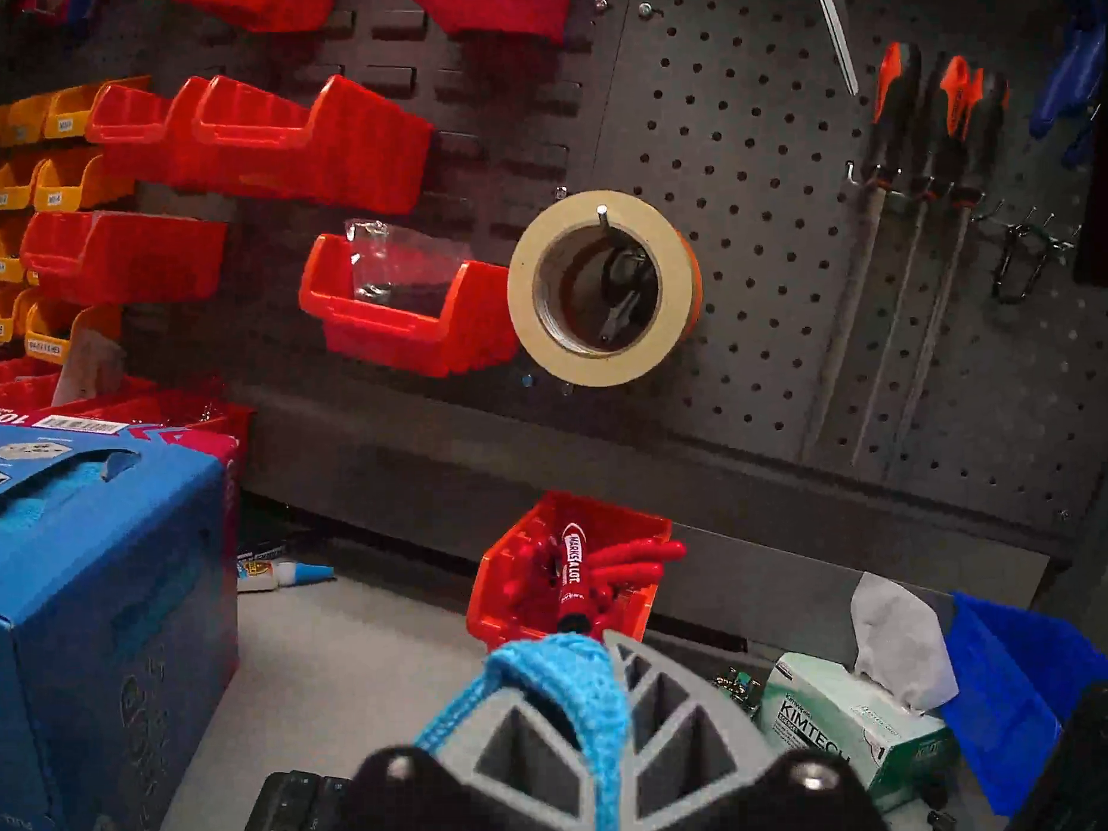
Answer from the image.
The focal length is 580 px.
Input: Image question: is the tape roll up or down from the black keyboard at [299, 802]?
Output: Up.
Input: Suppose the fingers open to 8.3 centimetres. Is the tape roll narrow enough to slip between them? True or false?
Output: False.
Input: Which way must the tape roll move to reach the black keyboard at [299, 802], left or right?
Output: Left.
